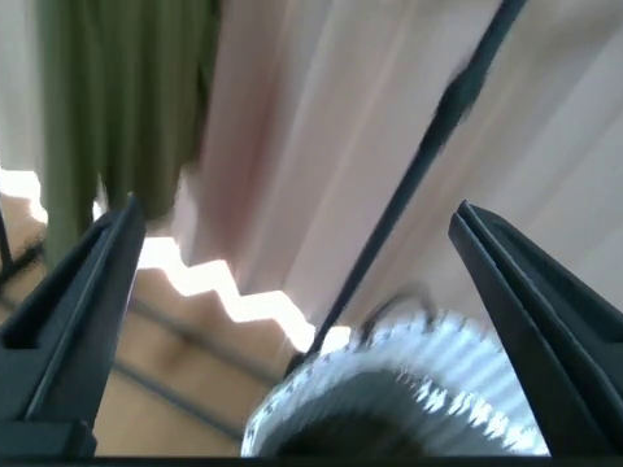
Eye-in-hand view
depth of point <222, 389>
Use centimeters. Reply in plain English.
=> It's about 86.1 cm away.
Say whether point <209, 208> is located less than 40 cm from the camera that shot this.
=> No
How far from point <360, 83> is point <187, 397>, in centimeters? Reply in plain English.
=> 67.5 cm
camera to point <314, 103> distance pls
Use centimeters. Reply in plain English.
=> The depth is 76.2 cm.
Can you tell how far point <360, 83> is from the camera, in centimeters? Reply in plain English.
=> The depth is 72.3 cm.
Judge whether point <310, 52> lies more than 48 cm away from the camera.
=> Yes
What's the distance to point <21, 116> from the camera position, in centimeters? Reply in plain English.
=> Roughly 90.9 cm from the viewpoint.
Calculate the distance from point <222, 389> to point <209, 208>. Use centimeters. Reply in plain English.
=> I get 40.7 cm.
